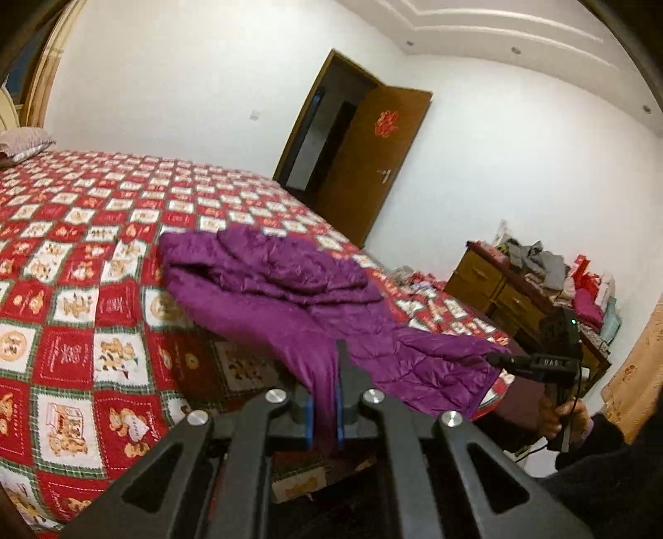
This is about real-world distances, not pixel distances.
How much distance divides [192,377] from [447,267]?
6.757 feet

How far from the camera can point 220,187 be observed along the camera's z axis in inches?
32.80

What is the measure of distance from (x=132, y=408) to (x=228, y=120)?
7.159 ft

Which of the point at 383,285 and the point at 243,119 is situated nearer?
the point at 383,285

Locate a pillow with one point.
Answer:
(25, 139)

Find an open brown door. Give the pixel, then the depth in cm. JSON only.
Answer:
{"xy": [373, 166], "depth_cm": 241.1}

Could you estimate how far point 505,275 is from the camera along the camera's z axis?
116.6 cm

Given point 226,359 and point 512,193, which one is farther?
point 512,193

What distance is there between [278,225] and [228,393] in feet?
1.853

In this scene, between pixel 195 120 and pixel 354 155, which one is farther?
pixel 354 155

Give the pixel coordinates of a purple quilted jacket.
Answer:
(290, 290)

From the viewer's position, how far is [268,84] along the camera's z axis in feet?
5.350

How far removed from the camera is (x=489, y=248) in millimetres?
1286

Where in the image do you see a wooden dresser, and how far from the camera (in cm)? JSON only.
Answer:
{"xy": [497, 286], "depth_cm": 120.2}

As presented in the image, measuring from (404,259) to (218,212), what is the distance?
190.9cm

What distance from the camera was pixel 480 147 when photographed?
166.1 centimetres

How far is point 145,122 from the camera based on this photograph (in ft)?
4.154

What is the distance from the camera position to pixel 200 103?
1.441m

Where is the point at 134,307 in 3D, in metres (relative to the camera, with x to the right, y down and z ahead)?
(-0.249, 0.028, 0.266)

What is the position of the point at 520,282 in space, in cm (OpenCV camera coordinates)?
(104.4, -1.9, 110.4)

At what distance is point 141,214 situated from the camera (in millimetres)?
459
